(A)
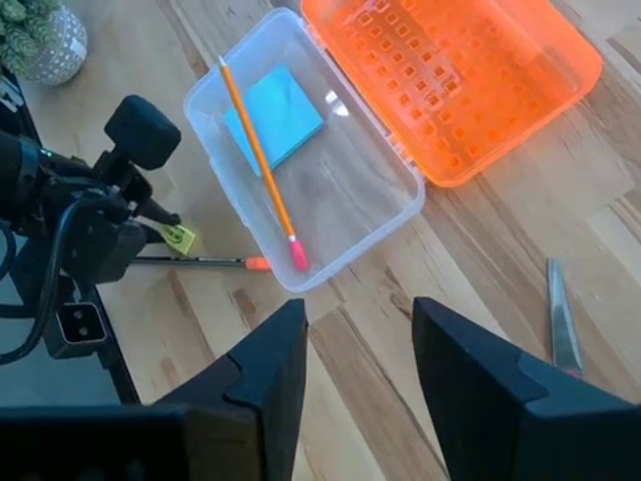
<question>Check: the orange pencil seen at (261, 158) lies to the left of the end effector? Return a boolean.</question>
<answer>True</answer>
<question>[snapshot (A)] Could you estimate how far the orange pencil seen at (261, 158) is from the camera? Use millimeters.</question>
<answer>376 millimeters.</answer>
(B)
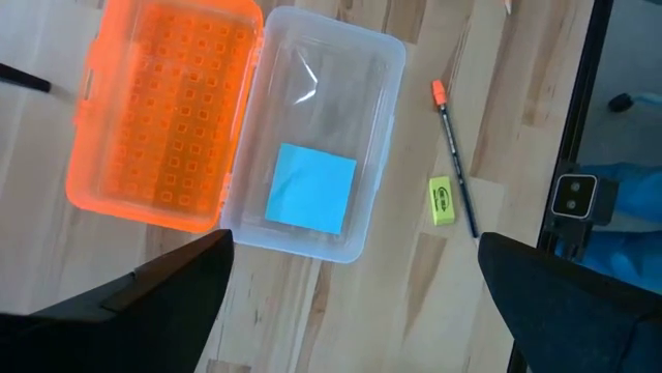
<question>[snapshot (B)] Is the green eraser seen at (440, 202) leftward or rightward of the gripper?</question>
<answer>Right.</answer>
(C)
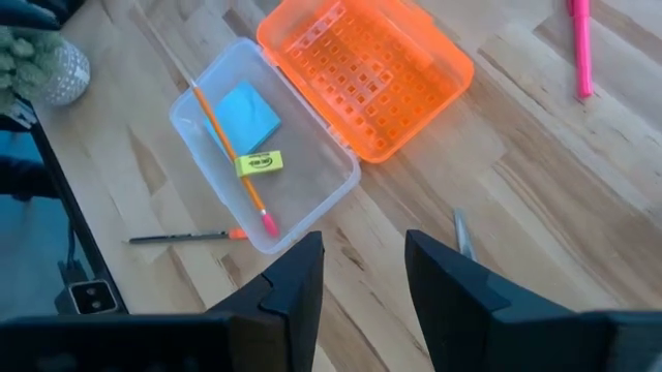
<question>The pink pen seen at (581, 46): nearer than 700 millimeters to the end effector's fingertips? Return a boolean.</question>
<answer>True</answer>
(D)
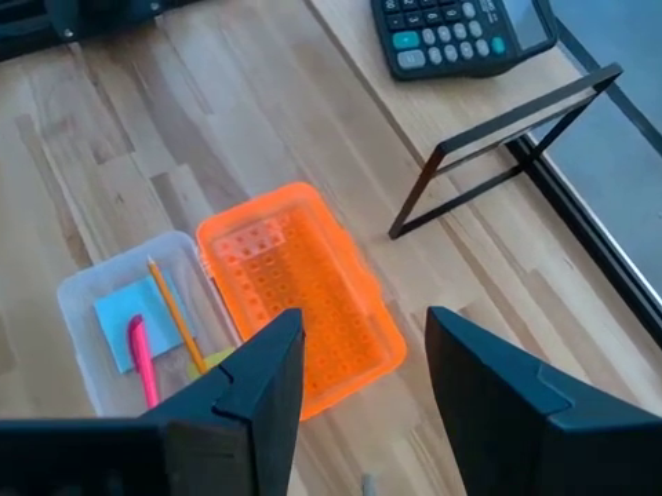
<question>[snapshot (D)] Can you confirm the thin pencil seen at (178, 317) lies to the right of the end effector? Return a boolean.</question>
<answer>False</answer>
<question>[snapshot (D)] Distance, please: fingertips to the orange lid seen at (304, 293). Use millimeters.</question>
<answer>362 millimeters.</answer>
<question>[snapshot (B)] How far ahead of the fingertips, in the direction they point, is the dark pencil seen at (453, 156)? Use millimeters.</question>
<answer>248 millimeters.</answer>
